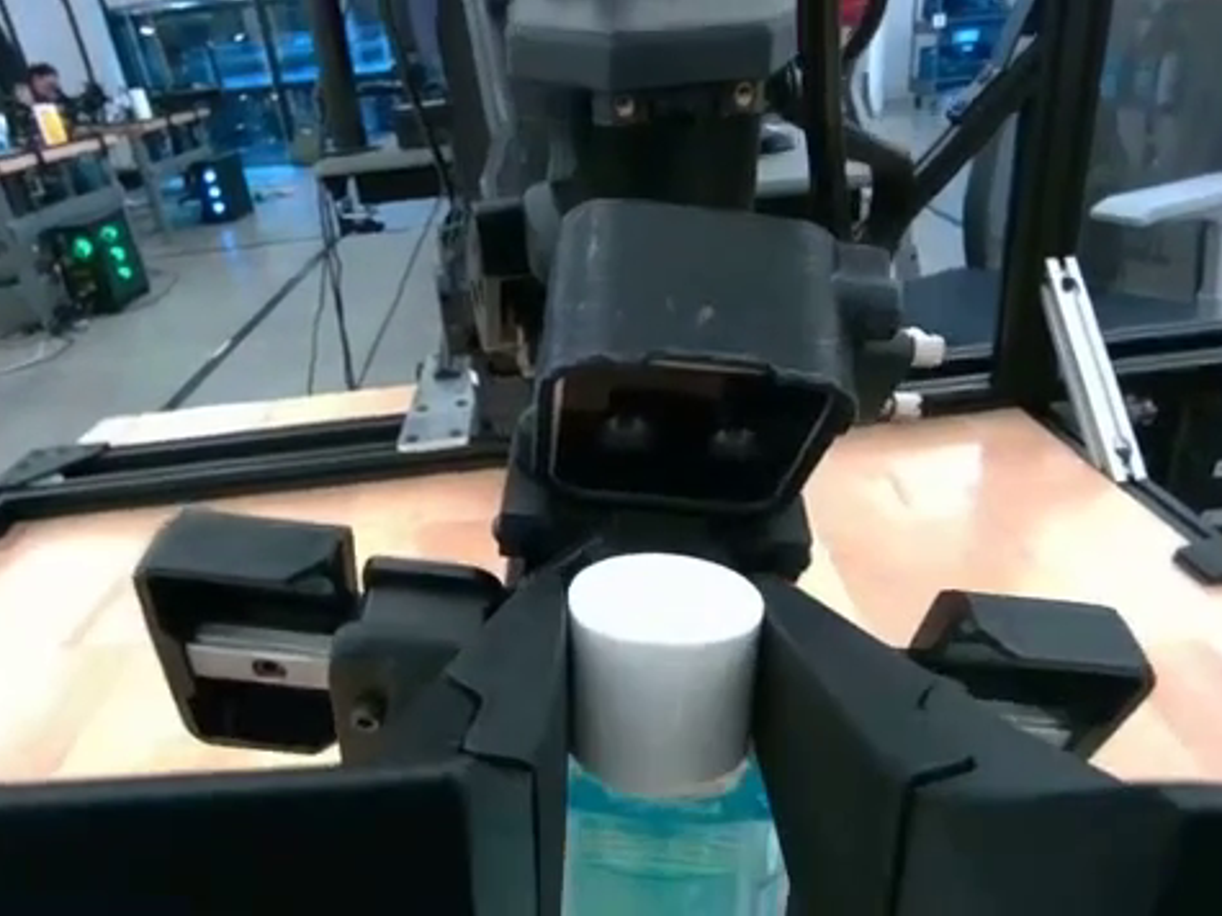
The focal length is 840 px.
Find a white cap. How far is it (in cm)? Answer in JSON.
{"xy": [665, 608], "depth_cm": 9.5}
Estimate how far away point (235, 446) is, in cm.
61.2
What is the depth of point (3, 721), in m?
0.397
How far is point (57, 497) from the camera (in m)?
0.574
